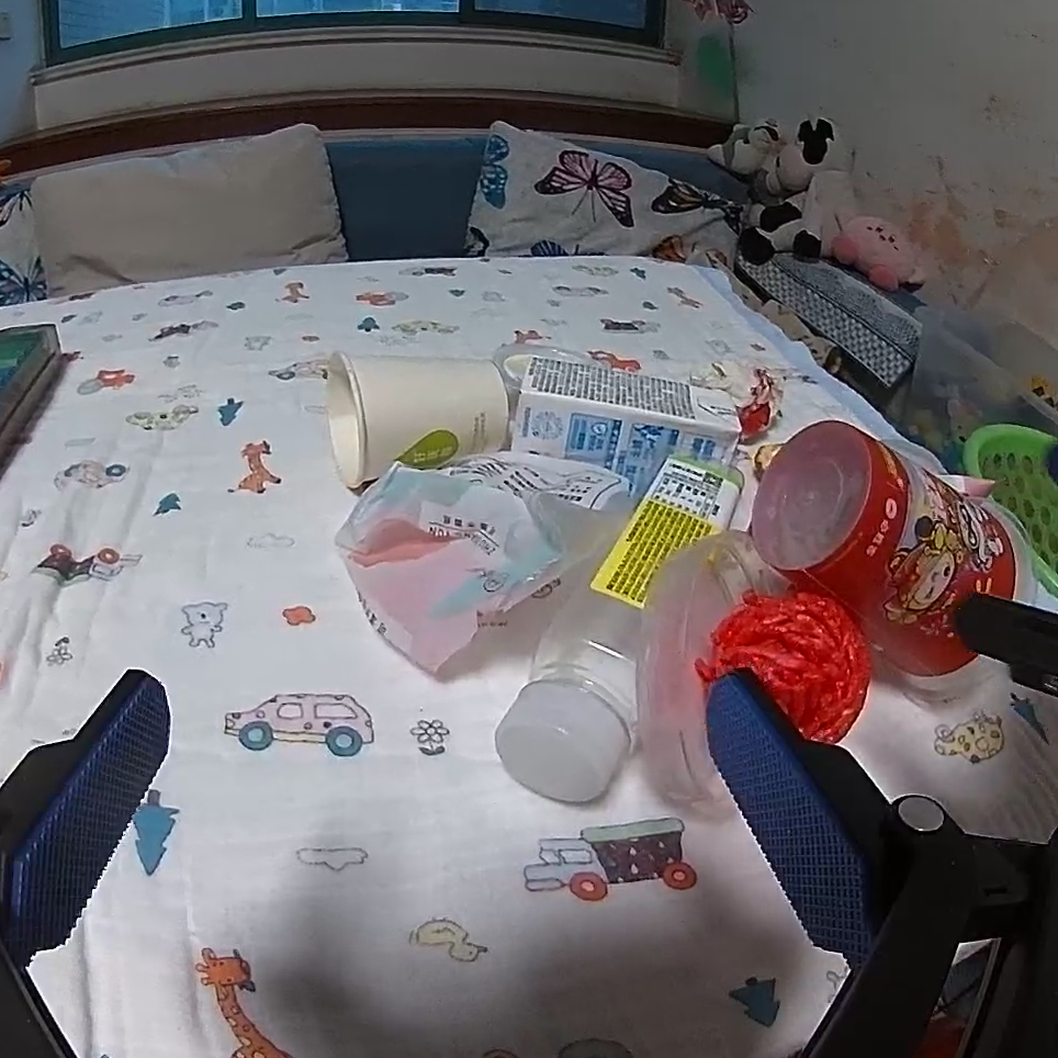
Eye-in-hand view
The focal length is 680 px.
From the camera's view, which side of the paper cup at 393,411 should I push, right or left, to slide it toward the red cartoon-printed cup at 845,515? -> left
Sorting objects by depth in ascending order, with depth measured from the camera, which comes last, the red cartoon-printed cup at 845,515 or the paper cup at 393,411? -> the paper cup
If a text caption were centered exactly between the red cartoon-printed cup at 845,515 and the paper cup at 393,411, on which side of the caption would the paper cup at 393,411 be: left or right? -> left
